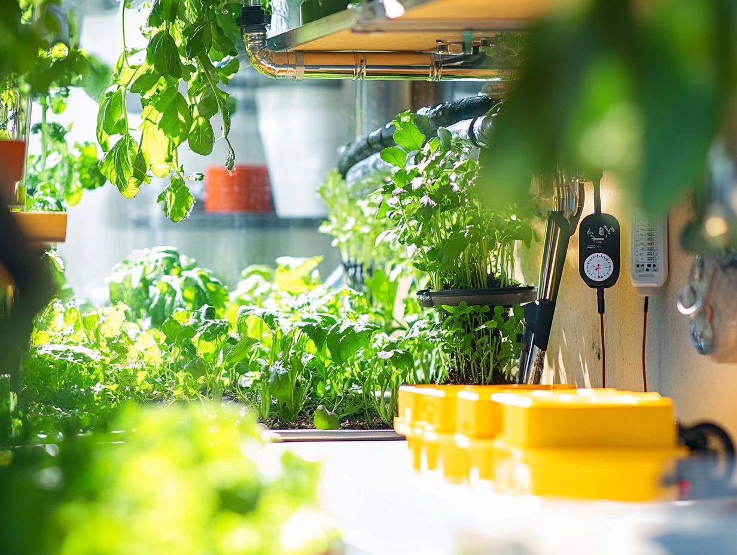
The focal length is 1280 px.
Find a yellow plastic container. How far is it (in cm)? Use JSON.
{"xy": [587, 444], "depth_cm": 137.1}
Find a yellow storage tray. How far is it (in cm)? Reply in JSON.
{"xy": [585, 473], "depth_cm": 135.0}
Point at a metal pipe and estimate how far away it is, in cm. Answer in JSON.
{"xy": [359, 60], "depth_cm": 214.1}
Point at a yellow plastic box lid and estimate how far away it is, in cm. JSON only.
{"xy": [588, 419], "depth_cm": 137.0}
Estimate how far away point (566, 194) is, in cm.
207.7
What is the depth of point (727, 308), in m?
1.485
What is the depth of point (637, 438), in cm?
137.6
